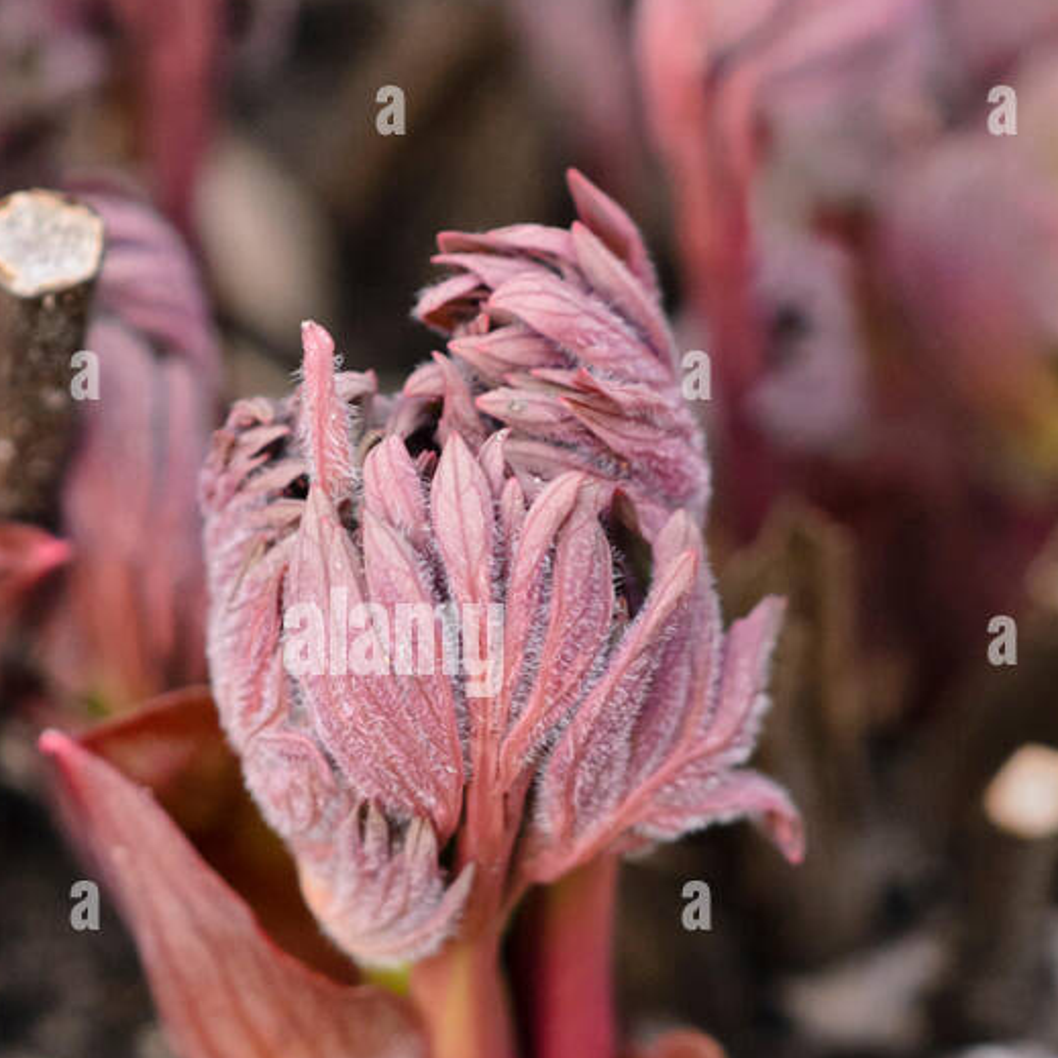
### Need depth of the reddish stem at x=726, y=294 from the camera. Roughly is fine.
Approx. 34 centimetres

